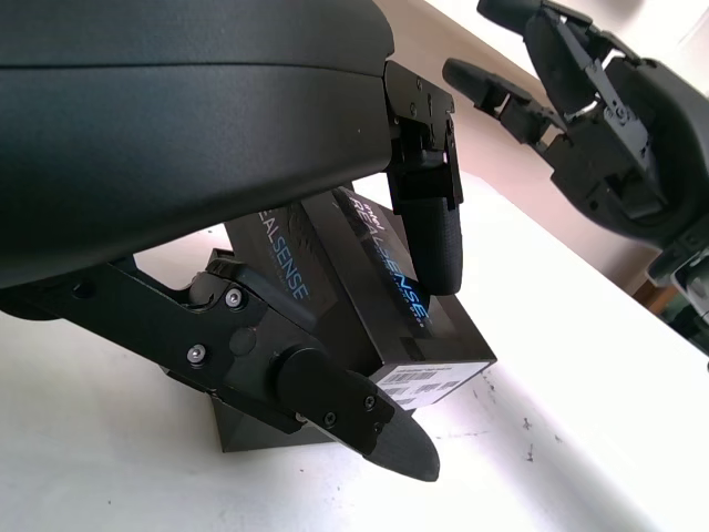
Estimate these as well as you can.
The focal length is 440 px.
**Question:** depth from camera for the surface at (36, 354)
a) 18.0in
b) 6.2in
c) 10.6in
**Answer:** b

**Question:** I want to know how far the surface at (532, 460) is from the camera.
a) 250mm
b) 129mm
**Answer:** a

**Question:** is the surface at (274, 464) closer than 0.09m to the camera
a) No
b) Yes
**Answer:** a

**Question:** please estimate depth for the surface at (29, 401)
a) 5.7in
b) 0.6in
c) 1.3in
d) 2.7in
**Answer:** a

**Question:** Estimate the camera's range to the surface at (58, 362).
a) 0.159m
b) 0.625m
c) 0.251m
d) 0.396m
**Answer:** a

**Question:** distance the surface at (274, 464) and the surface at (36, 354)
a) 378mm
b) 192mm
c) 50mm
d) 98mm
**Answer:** d

